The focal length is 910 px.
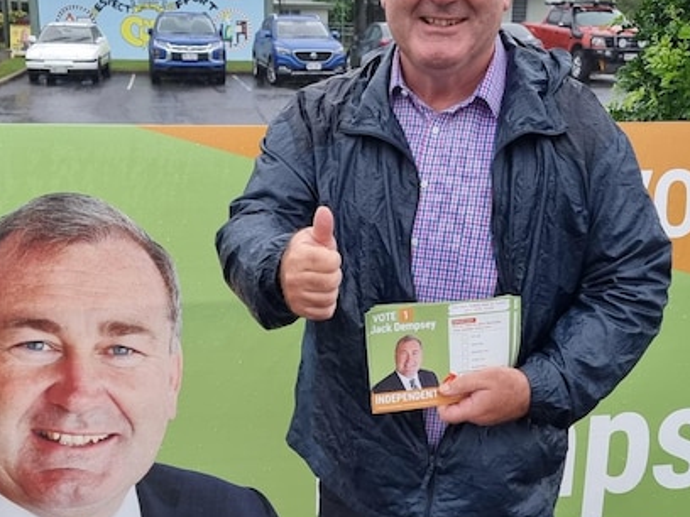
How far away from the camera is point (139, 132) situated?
2.16 metres

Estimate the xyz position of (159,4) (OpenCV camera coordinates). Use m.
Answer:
(-5.77, -7.92, 28.28)

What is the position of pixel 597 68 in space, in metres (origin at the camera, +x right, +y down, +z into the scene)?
(6.09, -4.59, 22.17)

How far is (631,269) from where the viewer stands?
1677 mm

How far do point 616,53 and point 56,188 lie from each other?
820 inches

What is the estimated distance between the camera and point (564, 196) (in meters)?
1.67

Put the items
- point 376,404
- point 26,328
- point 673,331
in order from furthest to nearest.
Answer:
point 673,331
point 26,328
point 376,404

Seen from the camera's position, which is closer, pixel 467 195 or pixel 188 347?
pixel 467 195

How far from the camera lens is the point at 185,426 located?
2.34 m

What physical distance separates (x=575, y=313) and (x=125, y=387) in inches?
44.3

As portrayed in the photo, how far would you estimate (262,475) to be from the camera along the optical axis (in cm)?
243

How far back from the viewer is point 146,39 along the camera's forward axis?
2874cm

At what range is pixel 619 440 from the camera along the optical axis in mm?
2603

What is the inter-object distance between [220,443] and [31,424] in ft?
1.57

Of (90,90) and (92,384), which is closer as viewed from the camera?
(92,384)

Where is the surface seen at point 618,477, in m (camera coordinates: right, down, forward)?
(0.78, 0.63, 2.63)

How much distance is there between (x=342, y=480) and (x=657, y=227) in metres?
0.79

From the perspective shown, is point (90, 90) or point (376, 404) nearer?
point (376, 404)

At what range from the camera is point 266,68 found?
23.0 metres

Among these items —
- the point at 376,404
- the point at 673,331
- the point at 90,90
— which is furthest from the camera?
the point at 90,90

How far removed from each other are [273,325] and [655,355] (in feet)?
4.40

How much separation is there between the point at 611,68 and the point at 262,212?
21847 millimetres

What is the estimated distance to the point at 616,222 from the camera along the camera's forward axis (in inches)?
66.0
